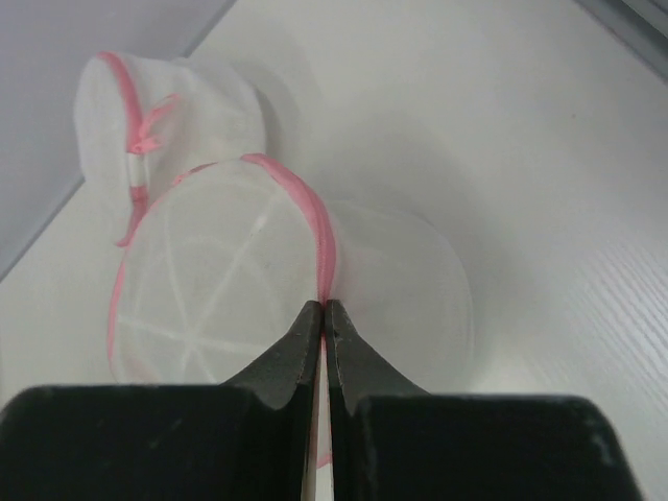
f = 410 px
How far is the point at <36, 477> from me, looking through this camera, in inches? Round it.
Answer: 1
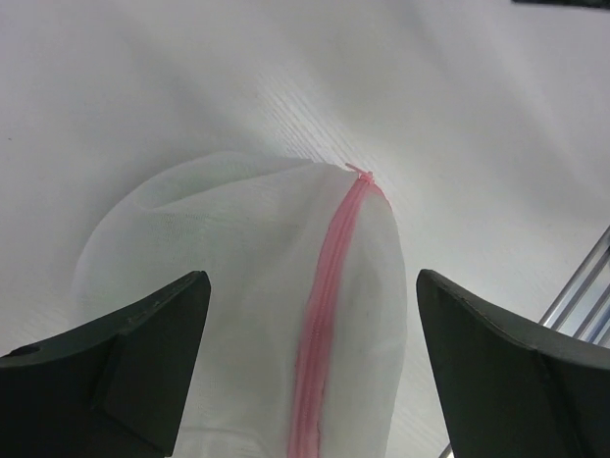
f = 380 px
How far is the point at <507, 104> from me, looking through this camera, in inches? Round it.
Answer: 12
